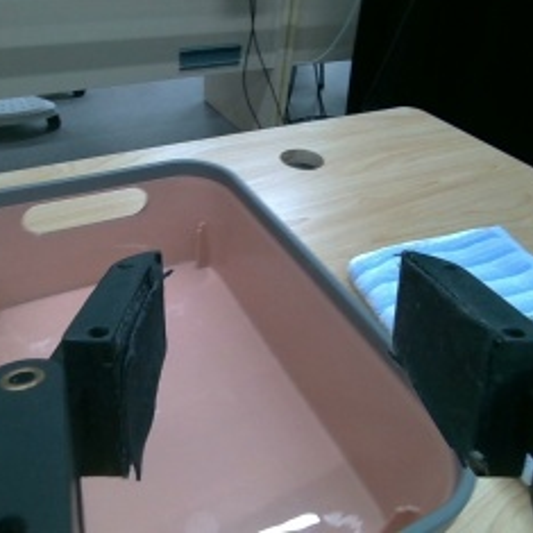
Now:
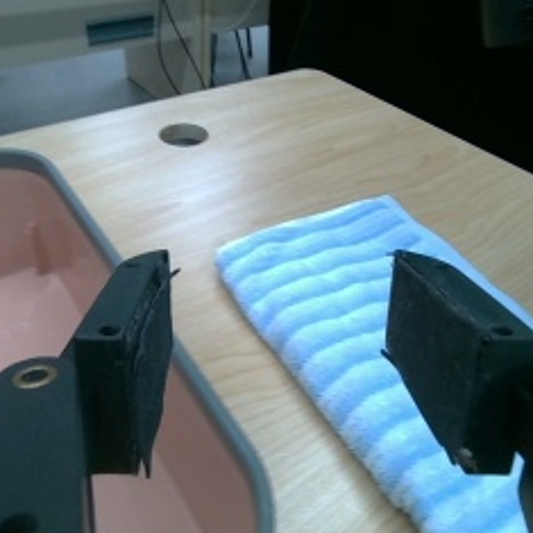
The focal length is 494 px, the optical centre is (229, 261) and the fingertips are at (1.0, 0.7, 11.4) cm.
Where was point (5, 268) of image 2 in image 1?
[173, 259]
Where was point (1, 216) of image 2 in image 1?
[178, 215]
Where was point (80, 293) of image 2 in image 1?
[238, 287]
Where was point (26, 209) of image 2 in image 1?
[201, 211]
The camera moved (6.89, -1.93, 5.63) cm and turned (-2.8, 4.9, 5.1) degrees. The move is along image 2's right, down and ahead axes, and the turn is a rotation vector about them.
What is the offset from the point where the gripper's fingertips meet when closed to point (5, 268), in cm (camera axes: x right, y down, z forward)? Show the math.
Match in image 1: (173, 259)
Lens distortion: small
Corrected for the turn = (173, 259) rotated by (2.8, -4.9, -5.1) degrees = (129, 242)
Shift in x = 129 - 5 = 124 px
Pixels from centre = 129 - 229 = -100 px
Depth = (focal length * move right - pixels from centre * move ahead) / shift = (494 * 6.89 - (-100) * 5.63) / 124 = (3403.66 - (-563)) / 124 = 3966.66 / 124 = 32.0 cm
Right of the camera = (x - centre x) * depth / focal length = (5 - 229) * 32.0 / 494 = -14.5 cm
Down from the camera = (y - centre y) * depth / focal length = (268 - 261) * 32.0 / 494 = 0.5 cm
Offset = (right, down, depth) - fingertips = (-14.5, 0.5, 32.0) - (1.0, 0.7, 11.4) = (-15.5, -0.2, 20.6) cm
Between the fingers? no
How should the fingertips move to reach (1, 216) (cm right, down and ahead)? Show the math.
Match in image 1: (178, 215)
Lens distortion: small
Corrected for the turn = (178, 215) rotated by (2.8, -4.9, -5.1) degrees = (129, 196)
Shift in x = 129 - 1 = 128 px
Pixels from centre = 129 - 229 = -100 px
Depth = (focal length * move right - pixels from centre * move ahead) / shift = (494 * 6.89 - (-100) * 5.63) / 128 = (3403.66 - (-563)) / 128 = 3966.66 / 128 = 31.0 cm
Right of the camera = (x - centre x) * depth / focal length = (1 - 229) * 31.0 / 494 = -14.3 cm
Down from the camera = (y - centre y) * depth / focal length = (216 - 261) * 31.0 / 494 = -2.8 cm
Offset = (right, down, depth) - fingertips = (-14.3, -2.8, 31.0) - (1.0, 0.7, 11.4) = (-15.3, -3.5, 19.6) cm
Between the fingers? no
